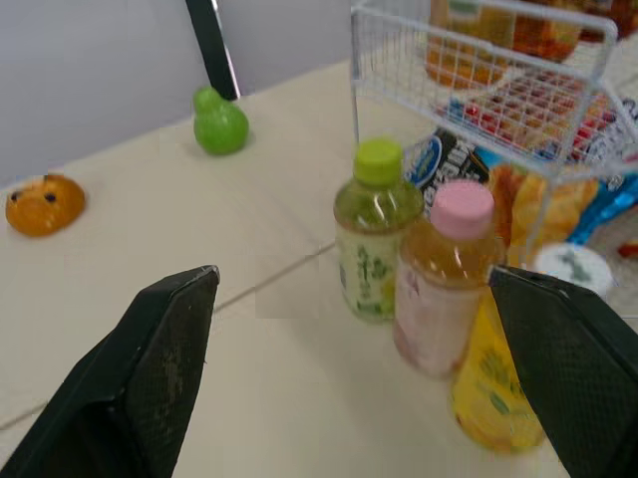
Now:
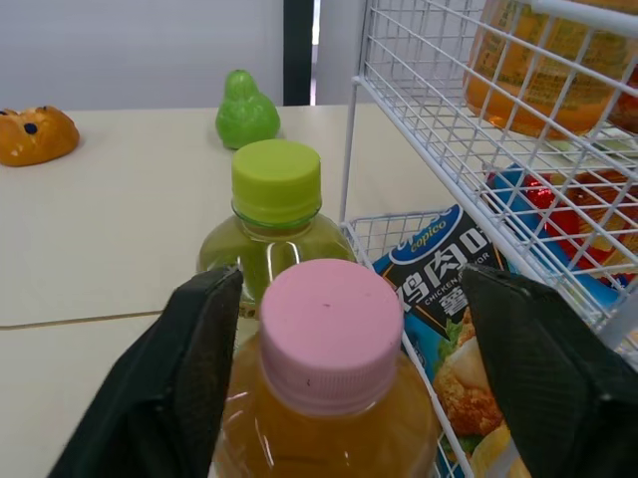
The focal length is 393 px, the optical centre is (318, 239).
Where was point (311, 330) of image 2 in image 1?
[465, 206]
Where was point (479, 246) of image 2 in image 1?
[463, 158]
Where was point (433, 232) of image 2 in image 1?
[428, 160]
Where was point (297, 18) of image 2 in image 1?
[203, 19]
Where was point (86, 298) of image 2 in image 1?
hidden
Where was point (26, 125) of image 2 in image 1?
[46, 196]
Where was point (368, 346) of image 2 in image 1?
[486, 204]
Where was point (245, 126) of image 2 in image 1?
[225, 132]
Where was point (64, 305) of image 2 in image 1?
hidden
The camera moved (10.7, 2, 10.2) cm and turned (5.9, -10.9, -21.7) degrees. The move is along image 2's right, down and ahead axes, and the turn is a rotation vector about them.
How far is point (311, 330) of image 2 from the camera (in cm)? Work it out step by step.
Match in image 1: (465, 206)
Lens distortion: small
Without the rotation = (465, 206) rotated by (-5.9, 10.9, 21.7) degrees = (551, 322)
Parallax in x = 551 - 311 = 240 px
Pixels from centre = 551 - 318 = 233 px
Depth = (focal length * move right - pixels from centre * move ahead) / parallax = (393 * 10.7 - 233 * 10.2) / 240 = (4205.1 - 2376.6) / 240 = 1828.5 / 240 = 7.6 cm
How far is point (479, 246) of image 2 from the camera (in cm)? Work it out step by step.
Match in image 1: (463, 158)
Lens distortion: small
Without the rotation = (463, 158) rotated by (-5.9, 10.9, 21.7) degrees = (567, 272)
Parallax in x = 567 - 479 = 88 px
Pixels from centre = 567 - 318 = 249 px
Depth = (focal length * move right - pixels from centre * move ahead) / parallax = (393 * 10.7 - 249 * 10.2) / 88 = (4205.1 - 2539.8) / 88 = 1665.3 / 88 = 18.9 cm
